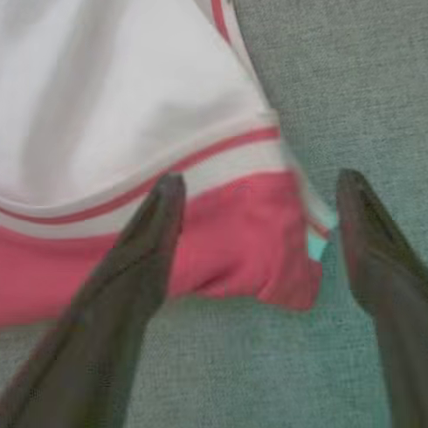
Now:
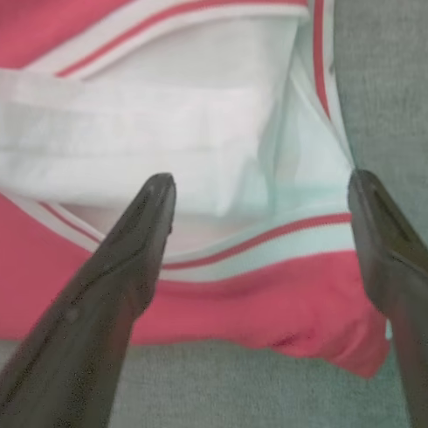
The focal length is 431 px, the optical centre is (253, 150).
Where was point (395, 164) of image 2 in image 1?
[298, 62]
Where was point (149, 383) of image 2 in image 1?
hidden
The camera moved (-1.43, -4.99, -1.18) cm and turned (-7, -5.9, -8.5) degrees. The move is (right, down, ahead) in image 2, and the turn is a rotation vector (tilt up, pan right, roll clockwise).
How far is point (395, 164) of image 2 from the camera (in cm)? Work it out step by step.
In image 1: (298, 62)
Lens distortion: small
Corrected for the turn = (298, 62) rotated by (7, 5.9, 8.5) degrees = (363, 15)
Shift in y = 15 - 164 = -149 px
Pixels from centre = 15 - 150 = -135 px
Depth = (focal length * move down - pixels from centre * move ahead) / shift = (431 * (-4.99) - (-135) * (-1.18)) / (-149) = (-2150.69 - 159.3) / (-149) = -2309.99 / (-149) = 15.5 cm
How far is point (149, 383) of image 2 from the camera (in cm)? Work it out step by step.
In image 1: hidden, so can't triangulate
Estimated depth ~ 16.6 cm
